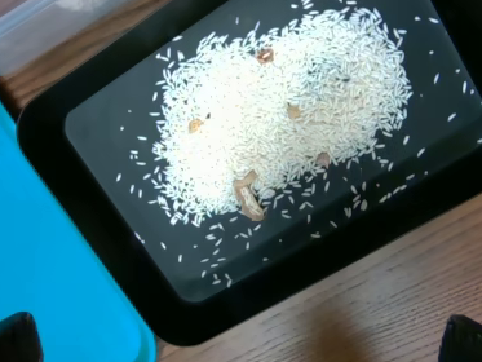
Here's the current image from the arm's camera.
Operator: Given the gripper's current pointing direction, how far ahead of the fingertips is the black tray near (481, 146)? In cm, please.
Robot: Approximately 19 cm
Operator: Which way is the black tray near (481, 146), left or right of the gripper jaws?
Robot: Right
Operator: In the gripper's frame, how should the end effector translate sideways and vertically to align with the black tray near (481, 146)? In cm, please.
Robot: 16 cm right, then 2 cm down
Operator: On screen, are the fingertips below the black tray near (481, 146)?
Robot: Yes
